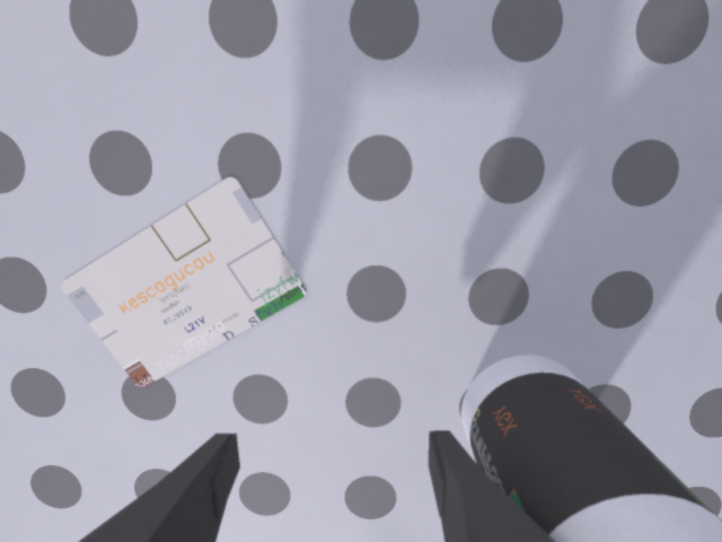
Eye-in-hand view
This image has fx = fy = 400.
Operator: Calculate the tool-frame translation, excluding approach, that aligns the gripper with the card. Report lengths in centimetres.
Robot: You'd go 6.1 centimeters to the left and 4.1 centimeters up.
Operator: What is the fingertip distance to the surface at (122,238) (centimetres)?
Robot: It's 11.4 centimeters.
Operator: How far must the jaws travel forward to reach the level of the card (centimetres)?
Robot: Approximately 4.5 centimeters.
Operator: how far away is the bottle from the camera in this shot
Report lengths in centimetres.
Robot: It's about 10.7 centimeters away.
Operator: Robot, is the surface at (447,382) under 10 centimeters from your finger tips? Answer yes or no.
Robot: yes
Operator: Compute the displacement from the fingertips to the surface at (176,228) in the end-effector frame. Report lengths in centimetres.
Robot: 6.3 centimeters to the left, 6.3 centimeters up and 4.6 centimeters forward from the fingertips.
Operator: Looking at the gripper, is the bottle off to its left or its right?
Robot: Looks like right.
